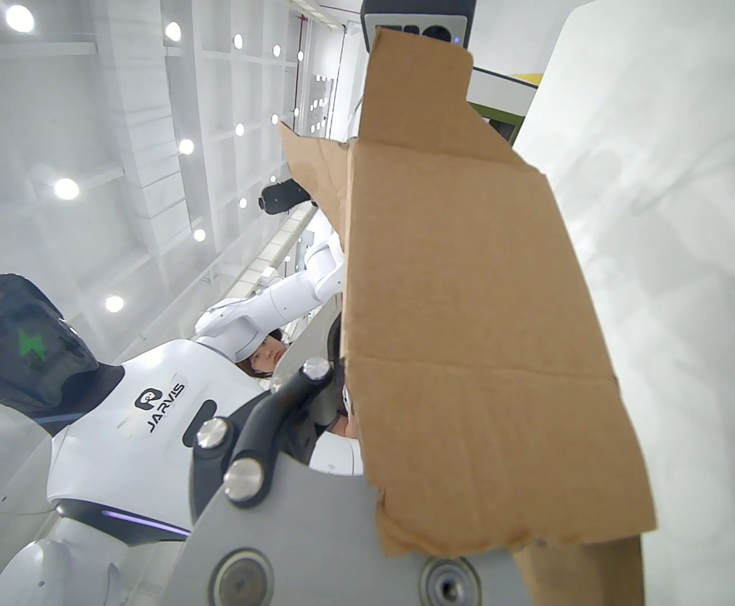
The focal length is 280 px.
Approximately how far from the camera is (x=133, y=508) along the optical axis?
309 millimetres

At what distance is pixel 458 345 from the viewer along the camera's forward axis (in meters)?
0.07

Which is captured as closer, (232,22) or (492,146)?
(492,146)

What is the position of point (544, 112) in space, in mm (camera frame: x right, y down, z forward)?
(326, -305, 446)

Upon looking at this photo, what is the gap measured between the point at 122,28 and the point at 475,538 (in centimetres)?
539.5

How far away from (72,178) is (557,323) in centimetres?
513.4

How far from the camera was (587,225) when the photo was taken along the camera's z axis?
0.31 metres

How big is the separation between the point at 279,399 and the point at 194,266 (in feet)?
20.91

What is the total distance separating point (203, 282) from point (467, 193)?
6.51 metres

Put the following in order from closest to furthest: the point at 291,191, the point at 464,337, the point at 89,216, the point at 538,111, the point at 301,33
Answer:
the point at 464,337
the point at 291,191
the point at 538,111
the point at 89,216
the point at 301,33

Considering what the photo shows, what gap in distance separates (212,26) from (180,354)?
20.370ft

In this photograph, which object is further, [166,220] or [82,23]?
[166,220]

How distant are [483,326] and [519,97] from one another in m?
1.64

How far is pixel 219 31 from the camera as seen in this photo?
14.371 feet

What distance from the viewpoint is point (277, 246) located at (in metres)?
7.13

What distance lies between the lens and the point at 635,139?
26.1cm

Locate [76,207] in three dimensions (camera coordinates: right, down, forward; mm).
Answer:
(-3772, -1068, 3421)

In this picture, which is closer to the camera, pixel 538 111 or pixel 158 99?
pixel 538 111

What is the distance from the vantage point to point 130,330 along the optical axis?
433.6cm

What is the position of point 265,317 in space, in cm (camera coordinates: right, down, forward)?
(-19.9, 6.5, 58.8)

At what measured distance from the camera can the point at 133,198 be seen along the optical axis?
4150 millimetres

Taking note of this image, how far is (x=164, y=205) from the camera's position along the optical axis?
14.820 ft

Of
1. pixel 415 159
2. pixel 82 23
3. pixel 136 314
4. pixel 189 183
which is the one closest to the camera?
pixel 415 159
